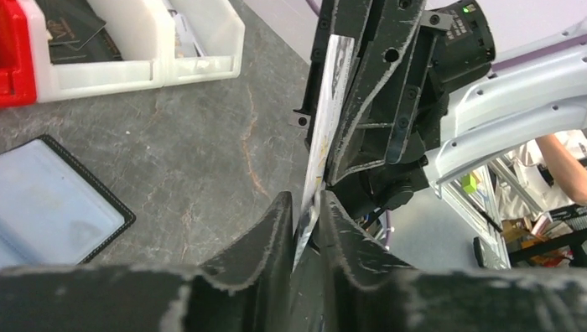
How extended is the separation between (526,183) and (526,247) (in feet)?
7.318

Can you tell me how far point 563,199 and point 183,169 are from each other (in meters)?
1.411

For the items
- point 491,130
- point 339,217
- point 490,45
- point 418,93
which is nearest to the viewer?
point 339,217

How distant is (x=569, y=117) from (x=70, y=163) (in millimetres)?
478

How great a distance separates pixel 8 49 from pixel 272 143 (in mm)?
302

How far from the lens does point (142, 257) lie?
317mm

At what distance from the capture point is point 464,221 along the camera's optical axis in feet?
2.657

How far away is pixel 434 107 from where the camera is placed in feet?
1.034

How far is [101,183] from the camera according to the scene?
0.319 metres

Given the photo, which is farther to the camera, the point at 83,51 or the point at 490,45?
the point at 83,51

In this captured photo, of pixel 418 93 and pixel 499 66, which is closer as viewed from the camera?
pixel 418 93

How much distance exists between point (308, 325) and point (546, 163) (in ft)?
3.883

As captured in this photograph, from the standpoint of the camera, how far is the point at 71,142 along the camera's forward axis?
1.068 ft

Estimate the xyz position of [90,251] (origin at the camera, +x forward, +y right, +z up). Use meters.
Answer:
(0.284, -0.154, -0.065)

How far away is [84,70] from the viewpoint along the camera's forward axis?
0.316 m

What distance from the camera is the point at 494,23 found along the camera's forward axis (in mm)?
599

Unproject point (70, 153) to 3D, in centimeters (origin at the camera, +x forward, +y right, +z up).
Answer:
(32.0, -19.2, 1.1)

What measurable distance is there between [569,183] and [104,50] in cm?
133.6

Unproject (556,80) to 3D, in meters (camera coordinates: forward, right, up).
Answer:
(0.318, 0.243, 0.079)

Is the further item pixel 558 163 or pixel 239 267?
pixel 558 163

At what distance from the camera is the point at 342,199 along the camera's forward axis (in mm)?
489

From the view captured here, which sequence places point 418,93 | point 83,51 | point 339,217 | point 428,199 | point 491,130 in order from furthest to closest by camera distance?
point 428,199
point 491,130
point 83,51
point 418,93
point 339,217

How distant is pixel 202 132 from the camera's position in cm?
43.0
